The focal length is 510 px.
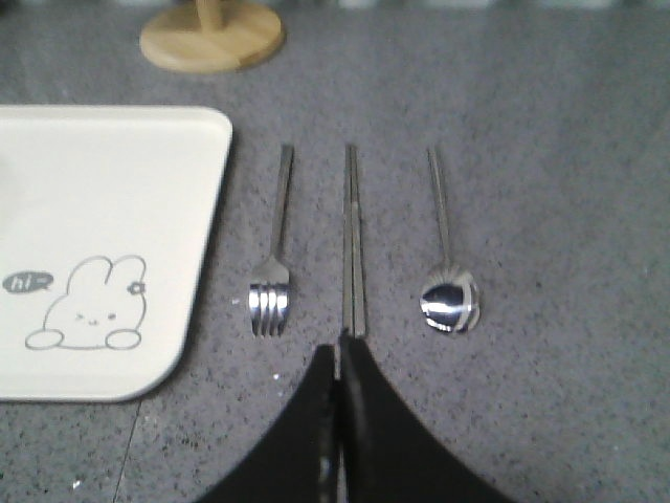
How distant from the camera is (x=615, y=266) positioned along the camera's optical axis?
34.6 centimetres

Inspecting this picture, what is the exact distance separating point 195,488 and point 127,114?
31.4cm

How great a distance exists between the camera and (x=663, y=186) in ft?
1.301

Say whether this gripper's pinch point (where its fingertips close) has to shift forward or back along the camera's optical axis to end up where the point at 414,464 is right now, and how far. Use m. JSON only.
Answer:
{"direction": "back", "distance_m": 0.048}

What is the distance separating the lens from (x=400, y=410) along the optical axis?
8.4cm

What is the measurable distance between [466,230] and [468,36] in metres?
0.279

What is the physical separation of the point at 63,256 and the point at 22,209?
0.206 feet

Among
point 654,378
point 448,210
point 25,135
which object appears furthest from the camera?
point 25,135

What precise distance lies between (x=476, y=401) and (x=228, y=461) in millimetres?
136

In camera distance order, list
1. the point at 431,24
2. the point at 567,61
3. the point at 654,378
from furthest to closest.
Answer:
the point at 431,24
the point at 567,61
the point at 654,378

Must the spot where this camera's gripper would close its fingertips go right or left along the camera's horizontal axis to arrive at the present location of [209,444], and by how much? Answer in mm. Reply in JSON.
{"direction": "left", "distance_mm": 66}

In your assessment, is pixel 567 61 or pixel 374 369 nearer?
pixel 374 369

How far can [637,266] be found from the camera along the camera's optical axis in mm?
346

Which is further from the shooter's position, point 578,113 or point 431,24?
point 431,24

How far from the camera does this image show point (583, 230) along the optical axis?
0.367m

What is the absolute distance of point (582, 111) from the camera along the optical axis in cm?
45.8

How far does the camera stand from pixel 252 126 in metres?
0.446

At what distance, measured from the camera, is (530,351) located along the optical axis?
12.00 inches

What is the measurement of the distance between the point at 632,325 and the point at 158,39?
1.583 ft

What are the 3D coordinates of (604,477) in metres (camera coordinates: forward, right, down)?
(0.259, 0.136, 0.119)

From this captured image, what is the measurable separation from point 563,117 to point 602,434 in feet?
0.920

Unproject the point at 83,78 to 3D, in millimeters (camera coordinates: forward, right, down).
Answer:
(493, -235, -153)

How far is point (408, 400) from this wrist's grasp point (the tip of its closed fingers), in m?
0.183

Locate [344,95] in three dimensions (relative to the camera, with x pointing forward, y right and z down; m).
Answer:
(0.476, 0.012, -0.132)

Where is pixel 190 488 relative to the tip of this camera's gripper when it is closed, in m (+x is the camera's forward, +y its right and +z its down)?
(0.140, -0.073, 0.091)

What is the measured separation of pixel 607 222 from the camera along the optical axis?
372mm

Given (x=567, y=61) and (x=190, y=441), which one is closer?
(x=190, y=441)
